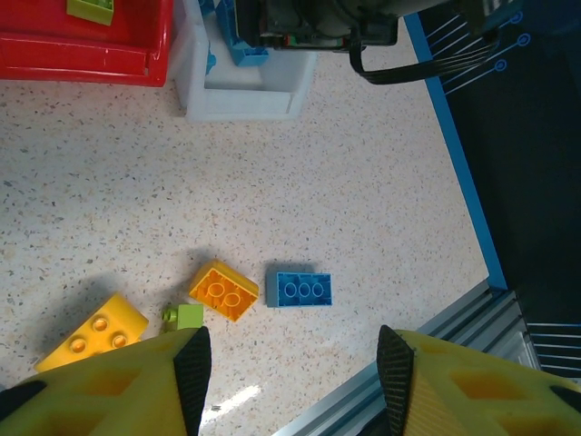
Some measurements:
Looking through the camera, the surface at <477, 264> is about 22.0 inches away.
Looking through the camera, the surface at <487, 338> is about 21.0 inches away.
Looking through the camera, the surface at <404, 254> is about 18.1 inches away.
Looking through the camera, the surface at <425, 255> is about 19.2 inches away.
